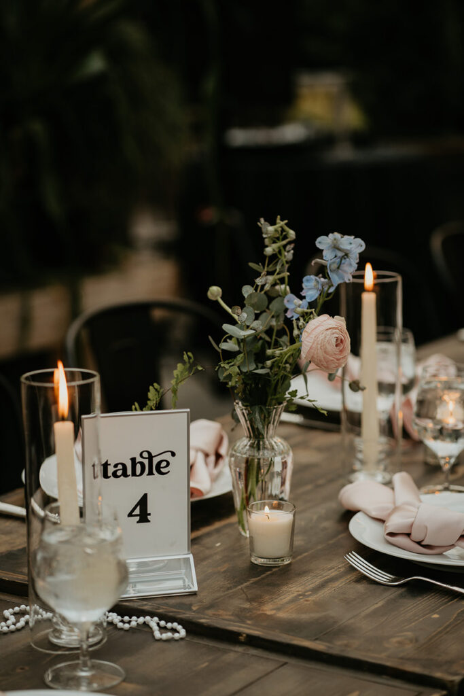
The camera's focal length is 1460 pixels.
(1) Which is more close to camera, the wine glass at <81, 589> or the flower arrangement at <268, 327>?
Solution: the wine glass
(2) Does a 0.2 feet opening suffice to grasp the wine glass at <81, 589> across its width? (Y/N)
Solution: N
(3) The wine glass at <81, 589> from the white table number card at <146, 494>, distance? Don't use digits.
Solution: one foot
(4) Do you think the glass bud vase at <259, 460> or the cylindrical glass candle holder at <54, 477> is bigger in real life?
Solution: the cylindrical glass candle holder
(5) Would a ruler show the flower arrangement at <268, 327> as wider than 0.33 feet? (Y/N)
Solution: Y
